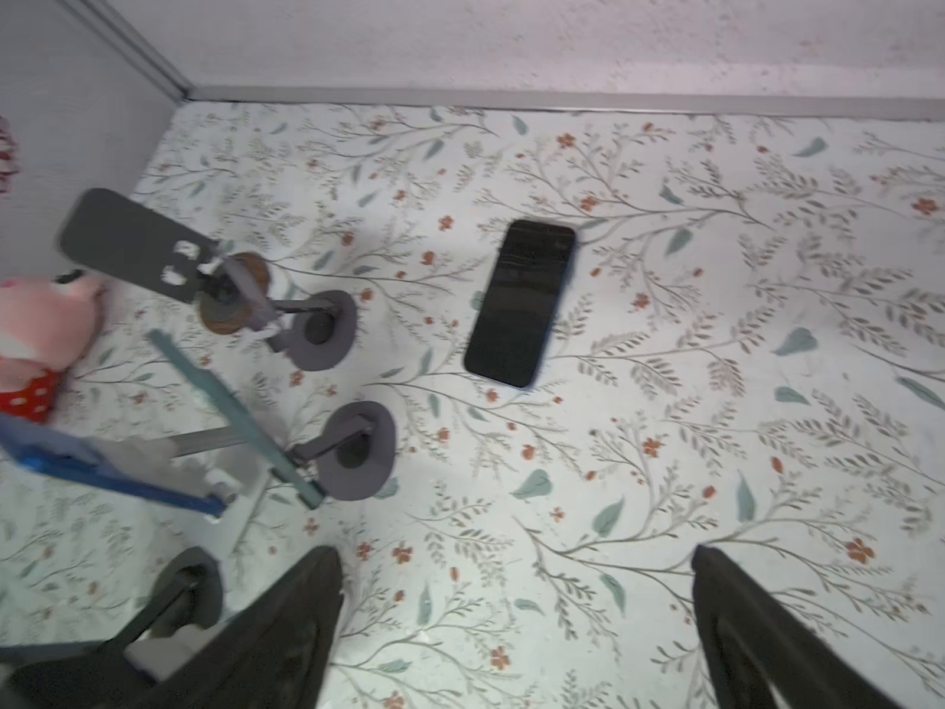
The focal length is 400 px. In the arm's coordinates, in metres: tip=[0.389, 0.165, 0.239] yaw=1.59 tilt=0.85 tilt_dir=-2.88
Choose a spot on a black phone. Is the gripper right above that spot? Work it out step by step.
Black phone: at (530, 269)
Spot straight below the gripper: (591, 520)
Offset right in the picture ≈ -0.041 m
Offset up in the picture ≈ 0.199 m
Picture right, in the arm's axes = (cos(yaw), sin(yaw)) = (cos(1.59), sin(1.59)) = (-0.019, 1.000)
Picture up, in the arm's axes = (-sin(yaw), cos(yaw)) = (-1.000, -0.019)
Move = offset right · picture right + offset up · picture up = -0.041 · (-0.019, 1.000) + 0.199 · (-1.000, -0.019) = (-0.198, -0.045) m
Goal = tip + move = (0.389, 0.165) + (-0.198, -0.045) = (0.191, 0.120) m
Distance to move = √((-0.198)² + (-0.045)²) = 0.203 m
Lined up (within 0.02 m)? 0.203 ≥ 0.02, so no
